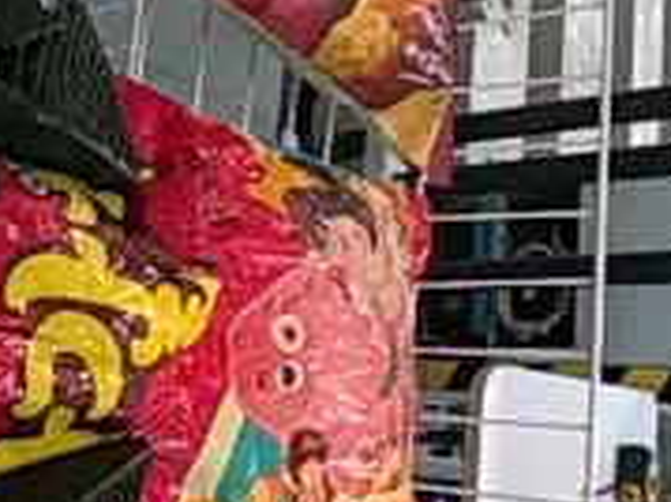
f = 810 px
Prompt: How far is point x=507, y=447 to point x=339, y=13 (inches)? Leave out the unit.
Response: 24.1

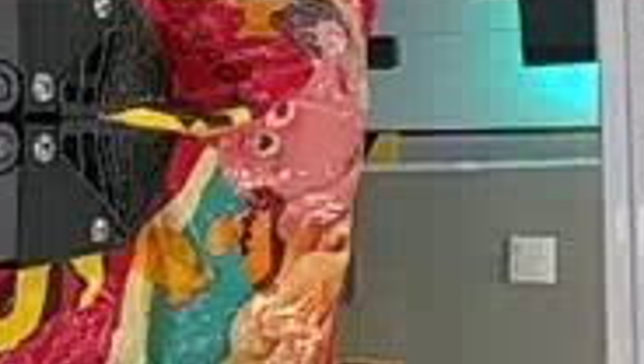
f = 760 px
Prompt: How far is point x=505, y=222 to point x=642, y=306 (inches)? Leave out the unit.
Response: 62.4

